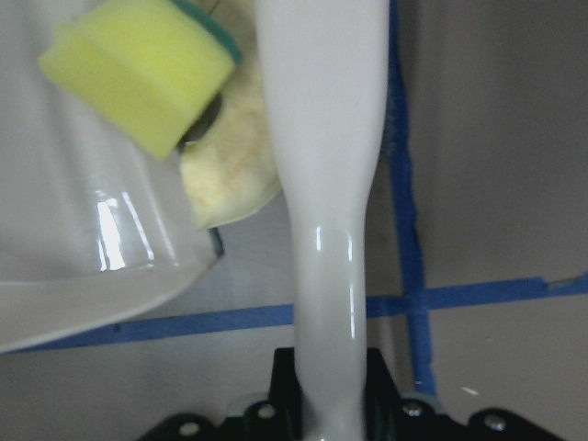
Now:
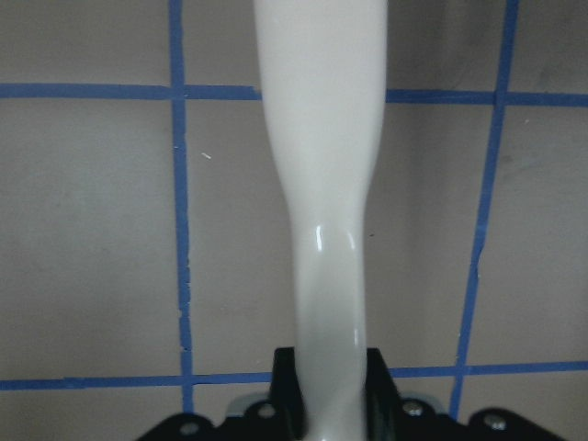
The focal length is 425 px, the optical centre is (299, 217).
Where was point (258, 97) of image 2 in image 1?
[560, 289]
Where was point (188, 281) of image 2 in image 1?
out of view
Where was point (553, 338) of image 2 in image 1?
out of view
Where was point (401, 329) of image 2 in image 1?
out of view
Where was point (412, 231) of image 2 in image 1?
out of view
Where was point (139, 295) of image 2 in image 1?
out of view
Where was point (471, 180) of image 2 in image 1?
out of view
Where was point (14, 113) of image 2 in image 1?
[175, 355]
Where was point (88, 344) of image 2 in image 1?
out of view
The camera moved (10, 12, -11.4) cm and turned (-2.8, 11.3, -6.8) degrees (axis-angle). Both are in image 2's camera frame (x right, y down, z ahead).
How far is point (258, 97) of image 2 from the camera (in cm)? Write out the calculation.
In image 1: (560, 289)
Lens distortion: small
Without the rotation = (560, 289) rotated by (2.8, -11.3, 6.8) degrees = (447, 285)
Shift in x = 447 - 258 = 189 px
Pixels from centre = 447 - 299 = 148 px
Depth = (focal length * move right - pixels from centre * move ahead) / shift = (425 * 10 - 148 * (-11.4)) / 189 = (4250 - (-1687.2)) / 189 = 5937.2 / 189 = 31.4 cm
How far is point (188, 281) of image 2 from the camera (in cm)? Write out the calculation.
In image 1: out of view, so can't triangulate
Depth by eye: about 34.6 cm
